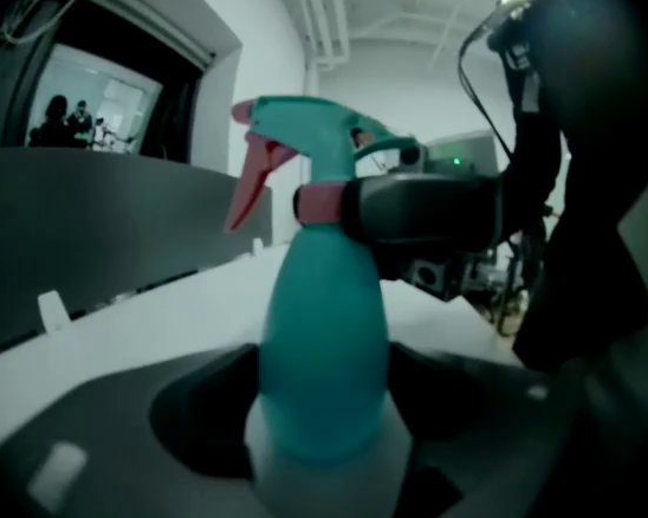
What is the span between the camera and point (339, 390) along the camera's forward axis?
63 millimetres

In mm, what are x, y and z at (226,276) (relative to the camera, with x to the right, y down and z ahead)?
(-222, 40, 373)

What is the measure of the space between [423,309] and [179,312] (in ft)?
1.263

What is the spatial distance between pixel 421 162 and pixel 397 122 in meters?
1.939

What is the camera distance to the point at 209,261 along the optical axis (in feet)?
1.324

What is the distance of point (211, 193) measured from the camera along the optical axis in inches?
14.86

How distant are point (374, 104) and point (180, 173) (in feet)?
6.554

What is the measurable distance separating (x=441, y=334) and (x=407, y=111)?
2086 mm

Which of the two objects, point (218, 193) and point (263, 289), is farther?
point (218, 193)

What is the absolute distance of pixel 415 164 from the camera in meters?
0.133

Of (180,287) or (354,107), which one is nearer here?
(180,287)

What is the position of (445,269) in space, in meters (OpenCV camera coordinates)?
(0.093, 0.008, 0.121)

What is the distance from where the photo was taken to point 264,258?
0.541 m

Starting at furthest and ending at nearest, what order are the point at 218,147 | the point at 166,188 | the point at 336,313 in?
1. the point at 218,147
2. the point at 166,188
3. the point at 336,313

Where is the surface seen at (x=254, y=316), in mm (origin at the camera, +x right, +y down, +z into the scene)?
(-97, 81, 234)

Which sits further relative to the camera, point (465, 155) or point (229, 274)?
point (229, 274)

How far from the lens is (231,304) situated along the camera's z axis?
257mm

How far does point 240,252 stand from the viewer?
51.7 cm

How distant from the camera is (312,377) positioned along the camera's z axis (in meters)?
0.063

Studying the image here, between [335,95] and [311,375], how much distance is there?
232.2cm

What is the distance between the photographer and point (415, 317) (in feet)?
0.800

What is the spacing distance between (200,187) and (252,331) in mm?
353

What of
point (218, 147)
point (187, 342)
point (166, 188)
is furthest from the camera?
point (218, 147)
